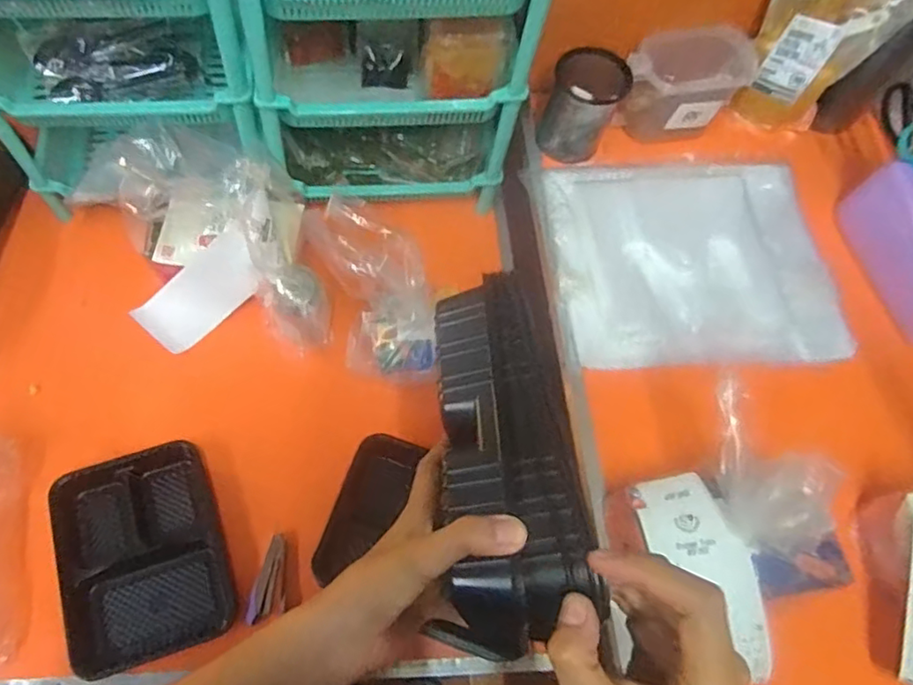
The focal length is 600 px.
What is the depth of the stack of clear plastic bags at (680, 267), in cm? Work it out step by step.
Opposite edges: (558, 287), (832, 278)
Real size ~ 31.9 cm
Size in the image = sqrt((832 - 558)**2 + (287 - 278)**2) = 274 px
Distance = focal length * real size / size in the image = 600 * 31.9 / 274 = 69.9 cm
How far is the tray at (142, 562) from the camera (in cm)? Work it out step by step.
Opposite edges: (113, 459), (164, 657)
Real size ~ 21.9 cm
Size in the image = sqrt((164 - 113)**2 + (657 - 459)**2) = 204 px
Distance = focal length * real size / size in the image = 600 * 21.9 / 204 = 64.4 cm
